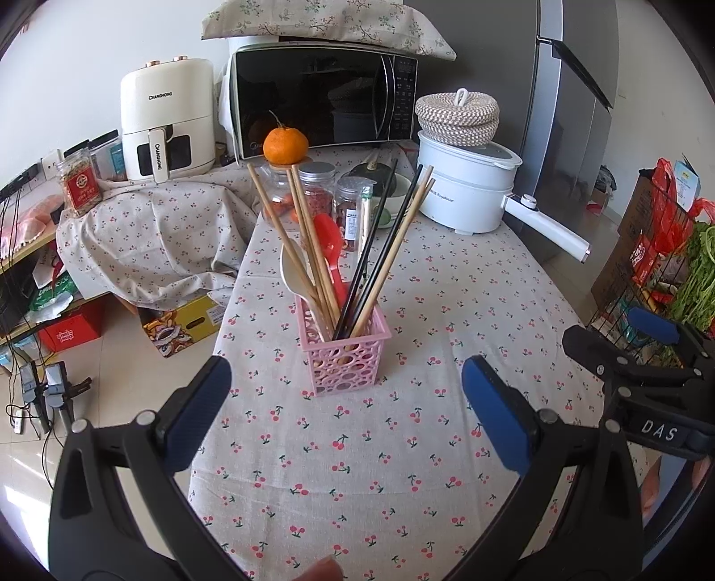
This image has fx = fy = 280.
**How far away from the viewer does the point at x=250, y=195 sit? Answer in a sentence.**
It's 23.5 inches away.

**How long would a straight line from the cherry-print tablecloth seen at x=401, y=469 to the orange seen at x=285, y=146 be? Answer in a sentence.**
It's about 19.3 inches.

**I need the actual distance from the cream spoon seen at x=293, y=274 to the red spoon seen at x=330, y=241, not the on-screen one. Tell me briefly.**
roughly 1.8 inches

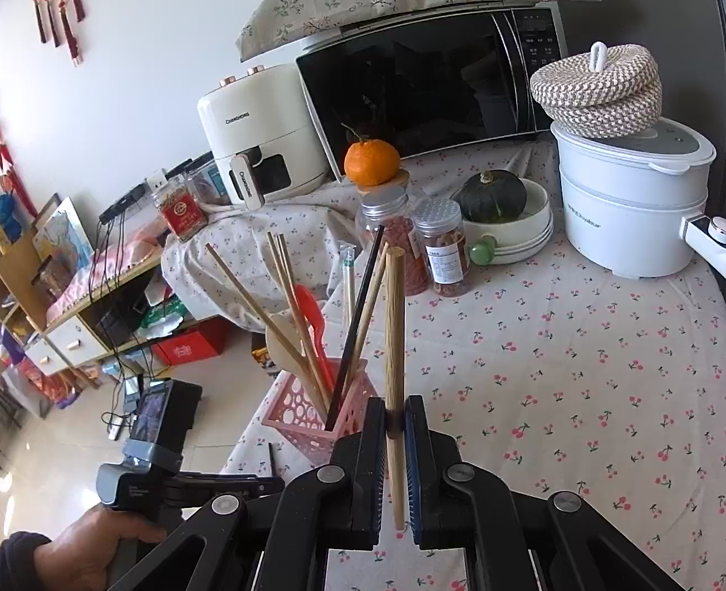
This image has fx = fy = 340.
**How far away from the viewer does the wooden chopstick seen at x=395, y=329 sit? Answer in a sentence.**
It's 4.9 inches away.

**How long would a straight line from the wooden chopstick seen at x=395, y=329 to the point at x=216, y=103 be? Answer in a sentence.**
It's about 26.1 inches.

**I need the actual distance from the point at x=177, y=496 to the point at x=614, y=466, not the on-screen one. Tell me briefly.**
roughly 14.0 inches

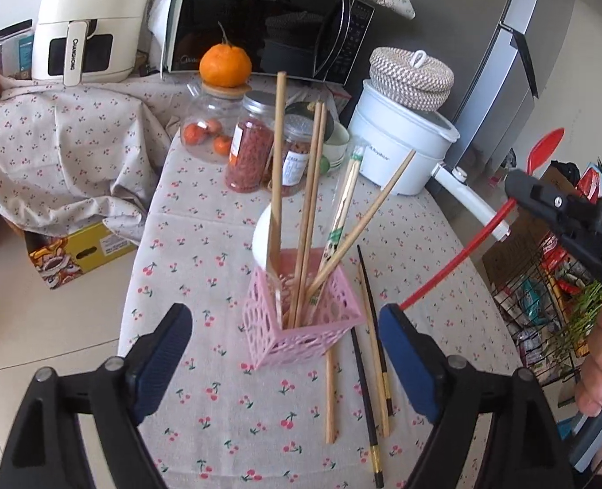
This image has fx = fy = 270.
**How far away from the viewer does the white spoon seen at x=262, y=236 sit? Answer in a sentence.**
It's 7.1 inches away.

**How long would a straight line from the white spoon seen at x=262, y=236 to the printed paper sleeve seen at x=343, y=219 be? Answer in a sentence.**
It's about 3.0 inches.

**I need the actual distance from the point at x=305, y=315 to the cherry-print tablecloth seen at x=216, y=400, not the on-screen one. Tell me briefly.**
roughly 4.5 inches

